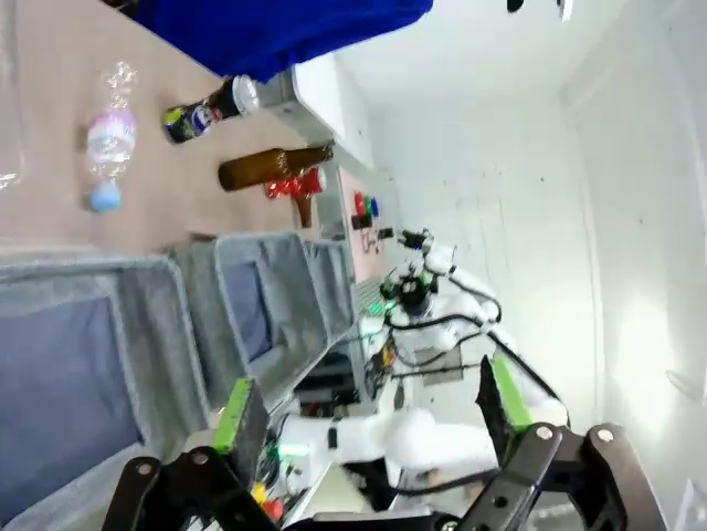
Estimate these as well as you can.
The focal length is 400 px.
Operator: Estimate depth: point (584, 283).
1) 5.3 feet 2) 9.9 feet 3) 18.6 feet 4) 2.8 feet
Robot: 2
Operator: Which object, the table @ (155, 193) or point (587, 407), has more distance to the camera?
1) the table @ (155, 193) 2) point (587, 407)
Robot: 2
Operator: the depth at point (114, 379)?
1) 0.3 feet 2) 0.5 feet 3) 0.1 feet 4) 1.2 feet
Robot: 4
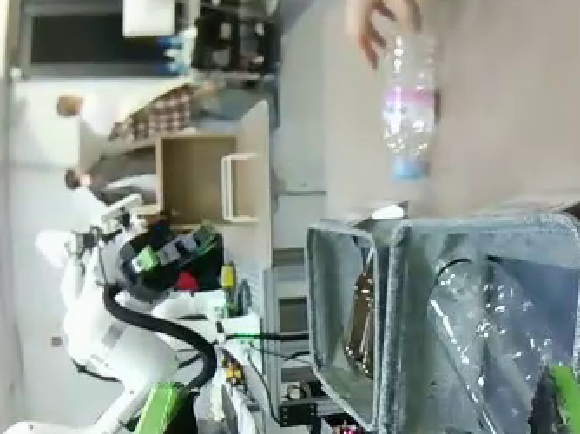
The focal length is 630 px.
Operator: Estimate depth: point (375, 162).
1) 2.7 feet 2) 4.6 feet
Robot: 1
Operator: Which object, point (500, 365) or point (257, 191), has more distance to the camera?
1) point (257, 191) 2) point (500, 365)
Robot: 1
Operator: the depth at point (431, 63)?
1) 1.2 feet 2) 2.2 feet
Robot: 2
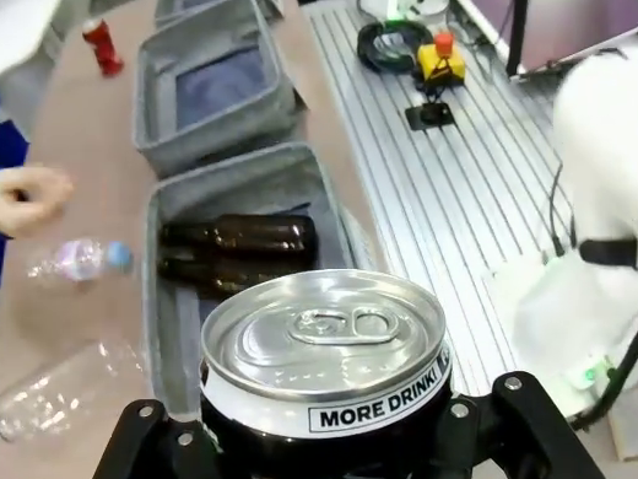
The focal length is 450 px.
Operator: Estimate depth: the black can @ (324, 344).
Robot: 0.4 feet
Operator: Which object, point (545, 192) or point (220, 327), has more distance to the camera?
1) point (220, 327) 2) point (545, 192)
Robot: 2
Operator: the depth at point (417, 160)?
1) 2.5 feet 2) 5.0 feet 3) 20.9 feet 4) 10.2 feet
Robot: 1
